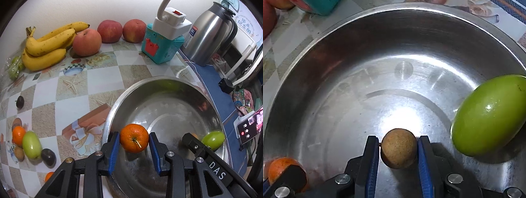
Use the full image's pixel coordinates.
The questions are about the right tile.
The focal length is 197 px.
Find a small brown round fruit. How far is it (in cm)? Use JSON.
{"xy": [398, 150], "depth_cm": 10.9}
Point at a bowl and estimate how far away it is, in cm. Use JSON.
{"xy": [396, 8], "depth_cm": 13.4}
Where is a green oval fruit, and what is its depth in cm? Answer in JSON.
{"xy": [493, 116], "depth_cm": 8.8}
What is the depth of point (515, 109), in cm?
8.3
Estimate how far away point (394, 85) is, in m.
0.15
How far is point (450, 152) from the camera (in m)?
0.12
